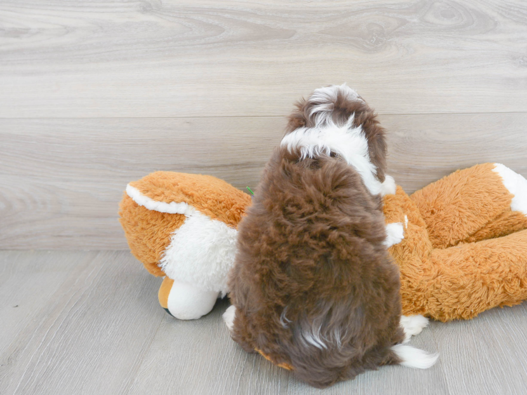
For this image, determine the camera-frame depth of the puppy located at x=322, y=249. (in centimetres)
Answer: About 47.4 cm
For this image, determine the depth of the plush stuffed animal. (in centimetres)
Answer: About 62.2 cm
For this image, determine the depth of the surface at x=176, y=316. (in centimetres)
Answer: About 61.5 cm
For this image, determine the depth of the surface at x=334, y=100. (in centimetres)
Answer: About 55.1 cm
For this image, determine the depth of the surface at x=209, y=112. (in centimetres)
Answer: About 67.5 cm
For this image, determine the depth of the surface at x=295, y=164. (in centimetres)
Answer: About 50.9 cm
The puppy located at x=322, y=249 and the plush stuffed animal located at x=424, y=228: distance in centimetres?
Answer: About 19.5 cm
